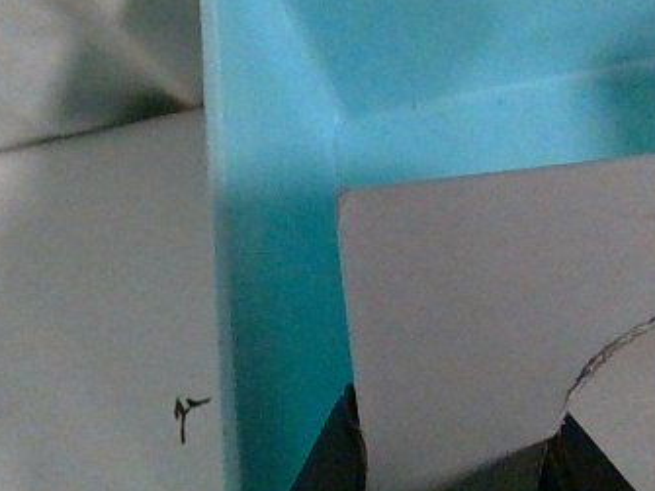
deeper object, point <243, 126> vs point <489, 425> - Point <243, 126>
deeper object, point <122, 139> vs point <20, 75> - Point <122, 139>
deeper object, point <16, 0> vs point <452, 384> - Point <16, 0>
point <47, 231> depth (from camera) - 29.3 centimeters
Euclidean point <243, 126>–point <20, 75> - 11.3 centimeters
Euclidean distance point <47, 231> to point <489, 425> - 24.1 centimeters
